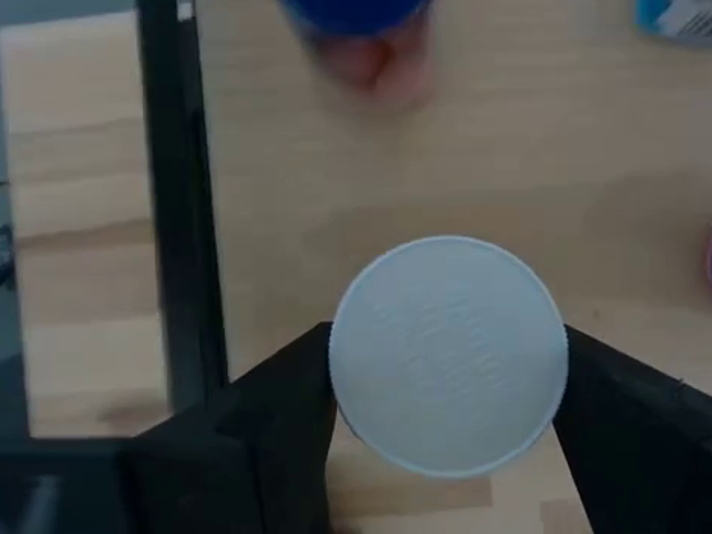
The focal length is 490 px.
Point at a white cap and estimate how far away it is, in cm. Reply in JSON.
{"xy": [450, 334], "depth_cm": 8.7}
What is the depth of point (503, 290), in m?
0.088
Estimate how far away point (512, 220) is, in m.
0.156
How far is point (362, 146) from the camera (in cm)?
15.8
